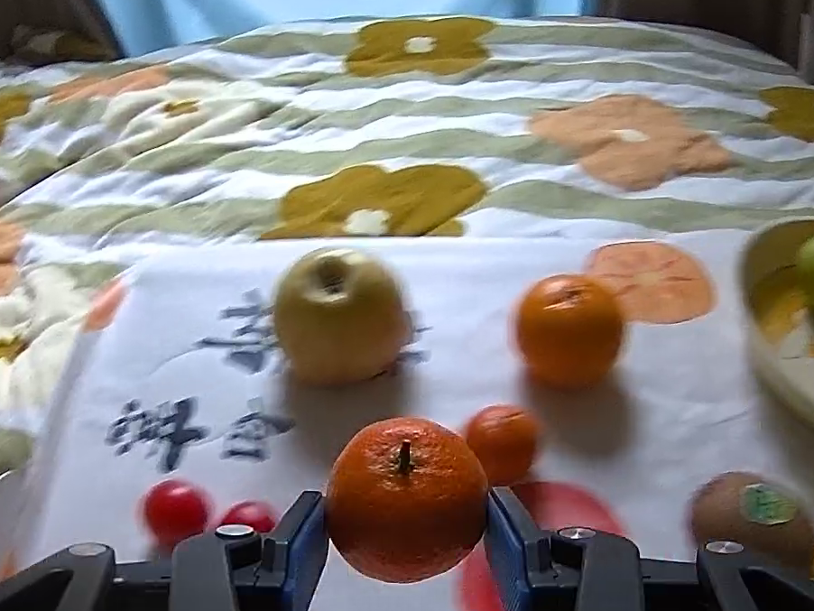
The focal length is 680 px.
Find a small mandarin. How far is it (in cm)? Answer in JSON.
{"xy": [504, 443], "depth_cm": 29.1}
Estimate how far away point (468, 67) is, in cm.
107.0
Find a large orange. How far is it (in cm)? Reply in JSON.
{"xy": [568, 328], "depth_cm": 31.8}
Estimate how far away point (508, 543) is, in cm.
11.6
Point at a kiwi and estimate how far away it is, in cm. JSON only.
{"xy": [753, 519], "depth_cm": 23.8}
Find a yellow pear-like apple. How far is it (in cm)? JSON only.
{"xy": [341, 316], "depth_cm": 32.0}
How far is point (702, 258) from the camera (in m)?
0.41
